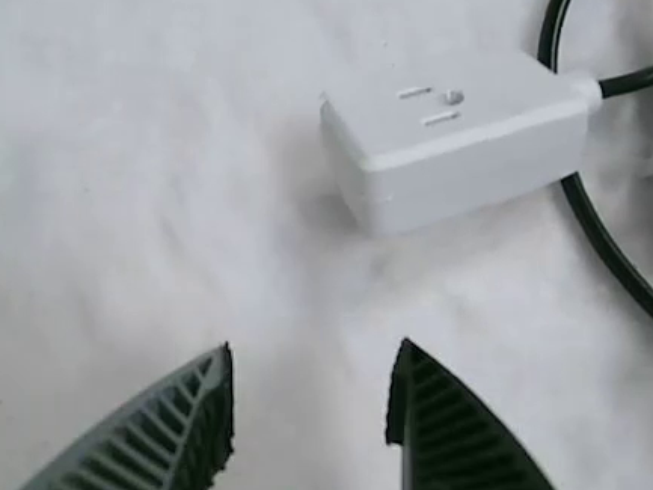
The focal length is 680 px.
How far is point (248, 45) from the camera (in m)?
0.16
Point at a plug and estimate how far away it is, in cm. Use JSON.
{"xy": [460, 134], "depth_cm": 11.9}
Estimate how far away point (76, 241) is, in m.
0.16
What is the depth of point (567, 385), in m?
0.13
